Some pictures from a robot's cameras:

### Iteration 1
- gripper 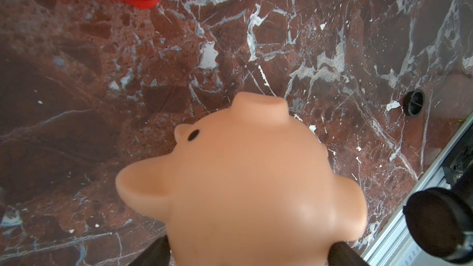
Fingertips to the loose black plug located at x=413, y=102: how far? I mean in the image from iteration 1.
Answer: Approximately 289 mm.

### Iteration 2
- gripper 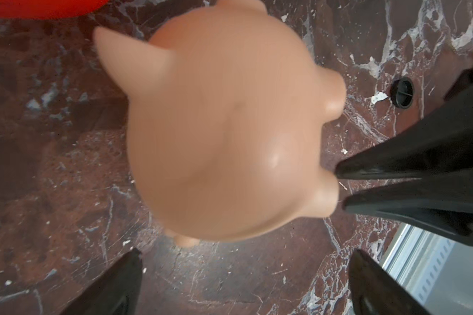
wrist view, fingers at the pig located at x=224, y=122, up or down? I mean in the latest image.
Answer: Up.
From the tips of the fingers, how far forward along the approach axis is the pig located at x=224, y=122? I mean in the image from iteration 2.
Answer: Approximately 21 mm.
